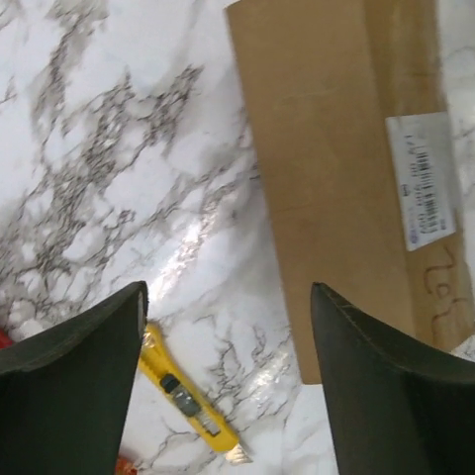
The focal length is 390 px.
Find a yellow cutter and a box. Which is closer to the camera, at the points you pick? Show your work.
Yellow cutter: pixel (156, 363), depth: about 31.6 cm
Box: pixel (345, 104), depth: about 21.1 cm
Depths: 21.1 < 31.6
Answer: box
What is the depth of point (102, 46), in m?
0.29
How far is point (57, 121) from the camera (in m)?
0.30
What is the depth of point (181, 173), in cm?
30.3
